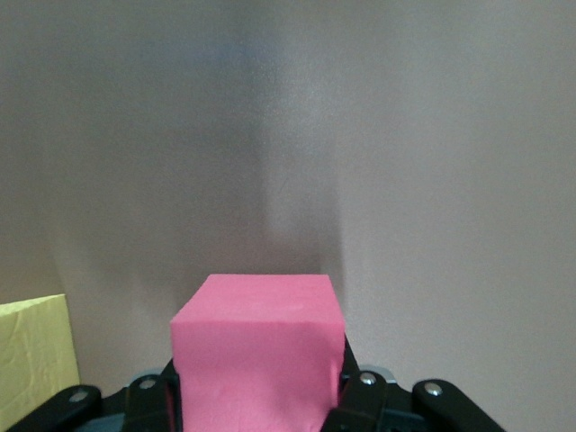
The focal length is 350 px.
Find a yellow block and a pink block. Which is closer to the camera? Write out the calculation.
Yellow block: pixel (39, 366), depth ≈ 14.6 cm
Pink block: pixel (258, 339), depth ≈ 11.4 cm
Compare the depths: 11.4 < 14.6
Closer to the camera: pink block
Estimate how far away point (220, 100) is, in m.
0.179
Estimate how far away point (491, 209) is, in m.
0.192
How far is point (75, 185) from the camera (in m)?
0.171
